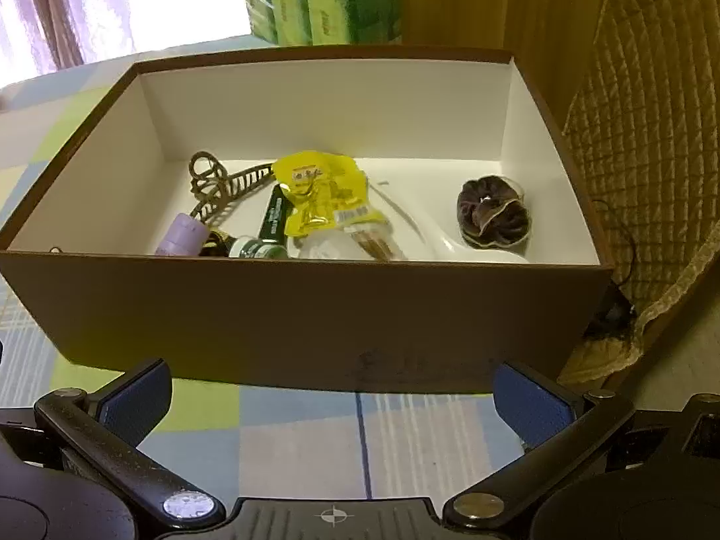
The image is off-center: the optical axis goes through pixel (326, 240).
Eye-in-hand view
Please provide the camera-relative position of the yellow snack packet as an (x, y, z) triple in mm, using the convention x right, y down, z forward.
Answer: (-6, -42, 409)
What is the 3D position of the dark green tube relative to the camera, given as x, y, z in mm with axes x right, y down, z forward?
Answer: (-47, -28, 408)
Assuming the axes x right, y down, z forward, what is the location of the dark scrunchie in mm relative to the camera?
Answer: (115, -25, 343)
